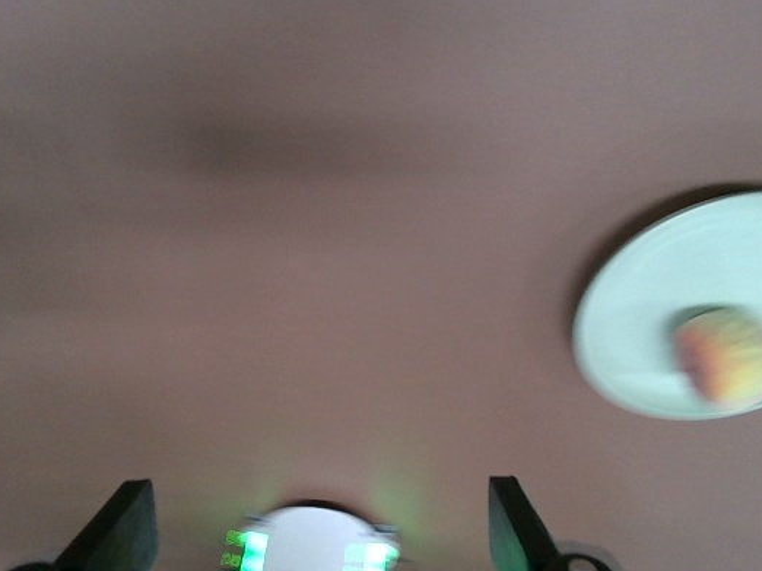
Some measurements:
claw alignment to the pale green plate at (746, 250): right 313 mm and up 52 mm
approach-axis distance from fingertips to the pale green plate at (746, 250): 274 mm
